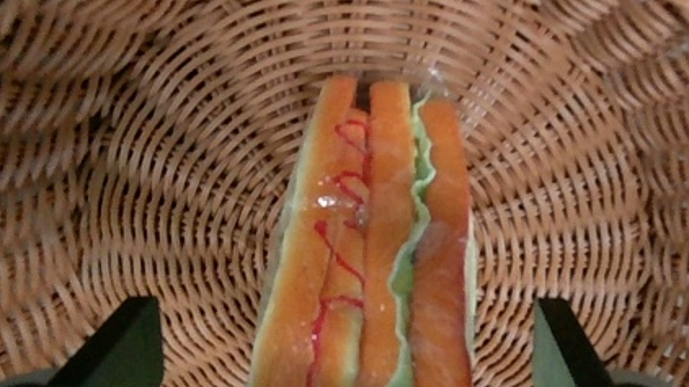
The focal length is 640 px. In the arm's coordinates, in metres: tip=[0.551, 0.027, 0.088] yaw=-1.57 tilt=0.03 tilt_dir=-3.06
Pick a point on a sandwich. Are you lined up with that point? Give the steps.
Sandwich: pixel (371, 278)
Where the gripper would land: (352, 309)
Offset right in the image ~ 0.005 m
Offset up in the image ~ 0.014 m
Image right, in the arm's axes = (cos(yaw), sin(yaw)) = (cos(-1.57), sin(-1.57)) = (0.001, -1.000)
Image up, in the arm's axes = (-sin(yaw), cos(yaw)) = (1.000, 0.001)
Move = offset right * image right + offset up * image up = 0.005 * (0.001, -1.000) + 0.014 * (1.000, 0.001) = (0.014, -0.005) m
Goal = tip + move = (0.551, 0.027) + (0.014, -0.005) = (0.565, 0.022) m
Length of the move = sqrt(0.014**2 + (-0.005)**2) = 0.015 m
Lined up (within 0.02 m)? 0.015 < 0.02, so yes
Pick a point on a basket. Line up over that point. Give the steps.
Basket: pixel (103, 33)
Where the gripper would land: (352, 309)
Offset right in the image ~ -0.086 m
Offset up in the image ~ 0.067 m
Image right, in the arm's axes = (cos(yaw), sin(yaw)) = (cos(-1.57), sin(-1.57)) = (0.001, -1.000)
Image up, in the arm's axes = (-sin(yaw), cos(yaw)) = (1.000, 0.001)
Move = offset right * image right + offset up * image up = -0.086 * (0.001, -1.000) + 0.067 * (1.000, 0.001) = (0.067, 0.086) m
Goal = tip + move = (0.551, 0.027) + (0.067, 0.086) = (0.618, 0.113) m
Length of the move = sqrt(0.067**2 + 0.086**2) = 0.109 m
Lined up before moving (within 0.02 m)? 0.109 >= 0.02, so no
